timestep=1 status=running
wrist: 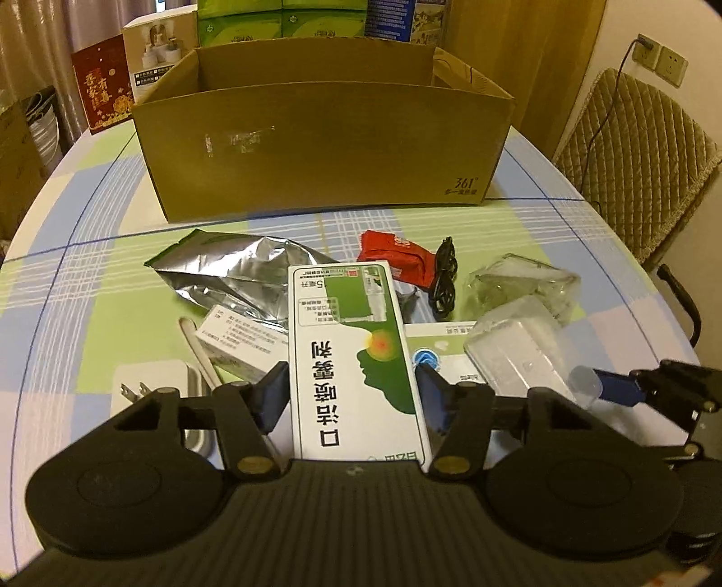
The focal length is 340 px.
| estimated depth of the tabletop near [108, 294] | 0.24 m |
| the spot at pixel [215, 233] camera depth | 0.25 m |
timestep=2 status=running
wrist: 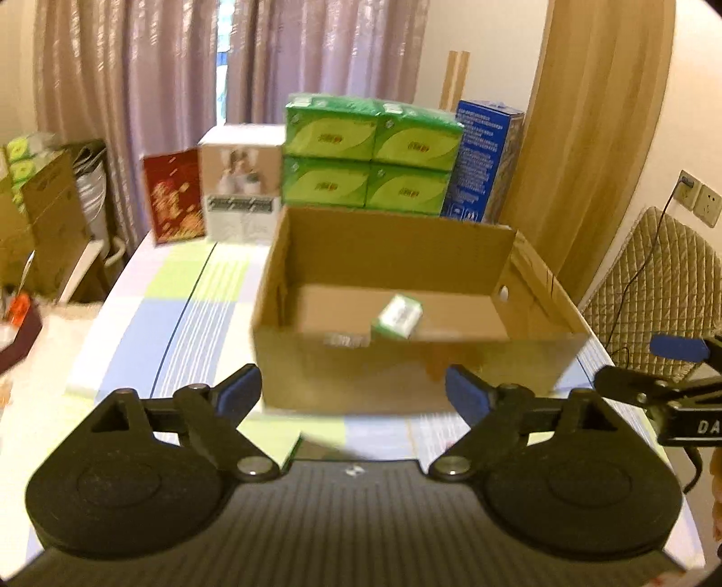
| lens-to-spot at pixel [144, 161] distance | 0.42 m |
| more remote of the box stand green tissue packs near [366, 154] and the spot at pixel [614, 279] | the spot at pixel [614, 279] |
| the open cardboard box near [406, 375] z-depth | 0.30 m |
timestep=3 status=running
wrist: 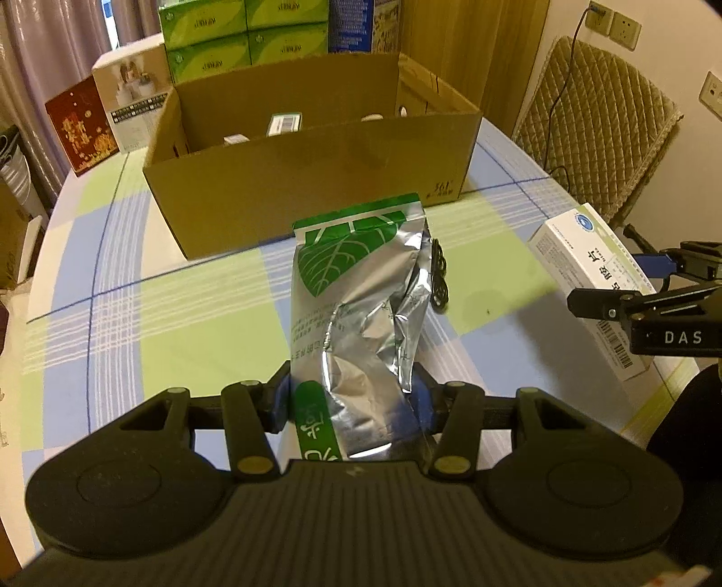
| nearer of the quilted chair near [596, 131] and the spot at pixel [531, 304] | the spot at pixel [531, 304] |
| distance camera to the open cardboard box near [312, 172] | 0.31 m |
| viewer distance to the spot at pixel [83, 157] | 0.42 m |
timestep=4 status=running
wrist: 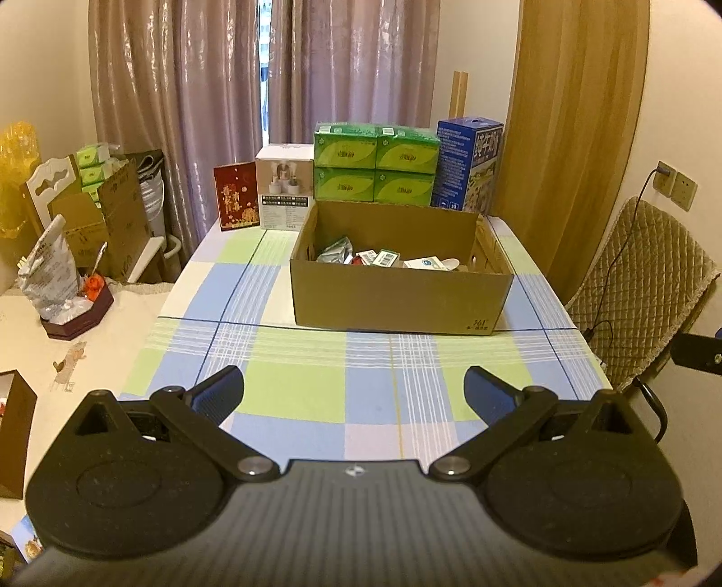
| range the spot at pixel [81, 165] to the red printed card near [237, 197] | 1.04 m |
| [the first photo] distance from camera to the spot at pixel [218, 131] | 0.24 m |
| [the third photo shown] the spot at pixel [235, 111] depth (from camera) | 0.42 m |
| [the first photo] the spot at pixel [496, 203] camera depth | 0.36 m |
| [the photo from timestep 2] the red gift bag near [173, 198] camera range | 0.49 m |
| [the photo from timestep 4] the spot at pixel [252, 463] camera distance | 0.06 m |
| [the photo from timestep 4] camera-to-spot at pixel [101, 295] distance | 0.90 m |
